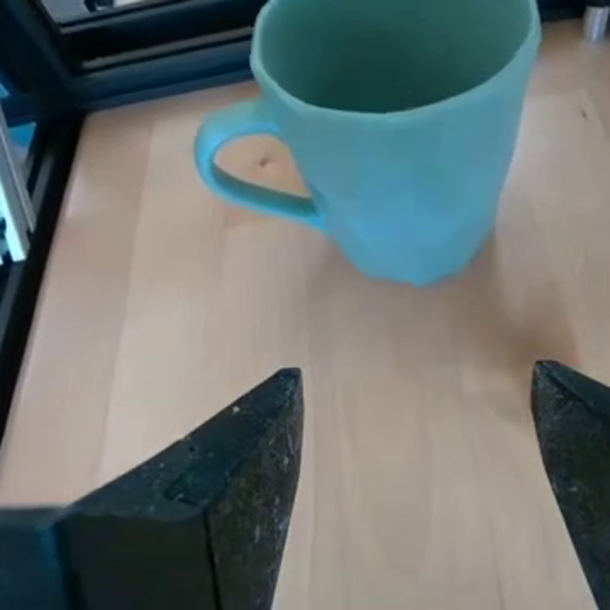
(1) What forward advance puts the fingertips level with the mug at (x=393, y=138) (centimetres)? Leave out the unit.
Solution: 6.9
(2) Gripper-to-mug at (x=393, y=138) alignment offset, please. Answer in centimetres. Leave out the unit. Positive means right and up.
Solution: [0.0, 4.5]
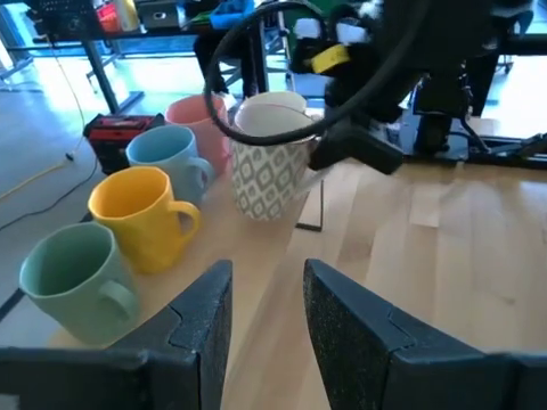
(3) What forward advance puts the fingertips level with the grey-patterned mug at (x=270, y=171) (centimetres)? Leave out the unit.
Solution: 25.7
